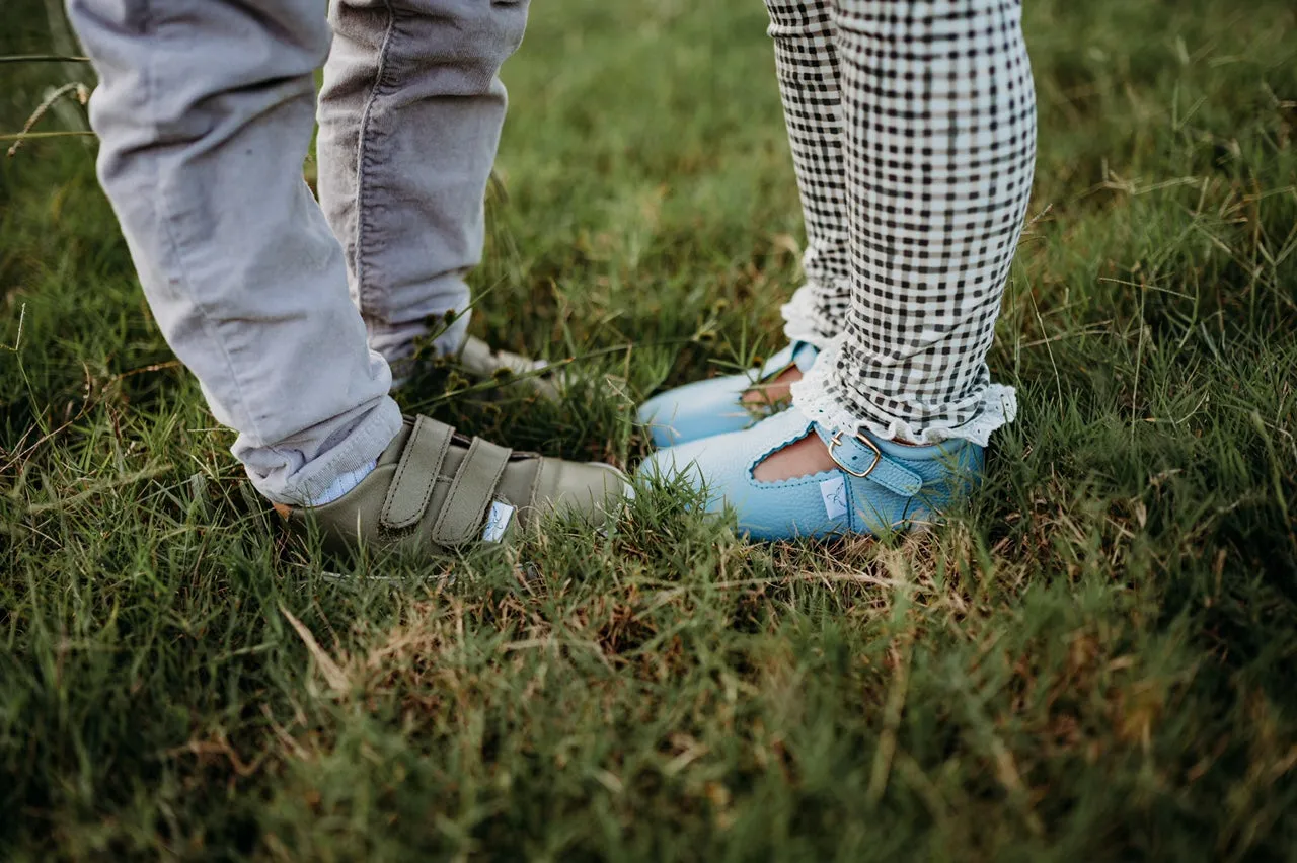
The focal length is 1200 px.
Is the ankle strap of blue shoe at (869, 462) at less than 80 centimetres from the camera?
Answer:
yes
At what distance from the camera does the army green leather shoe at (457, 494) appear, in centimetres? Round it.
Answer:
That's 55 centimetres.
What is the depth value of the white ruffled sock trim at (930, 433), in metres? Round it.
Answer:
Close to 0.52 metres.
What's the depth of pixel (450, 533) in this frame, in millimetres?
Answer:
545 millimetres from the camera.
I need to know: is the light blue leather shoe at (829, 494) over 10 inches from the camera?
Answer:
yes
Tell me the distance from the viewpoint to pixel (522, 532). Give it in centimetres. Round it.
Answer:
Close to 55 centimetres.
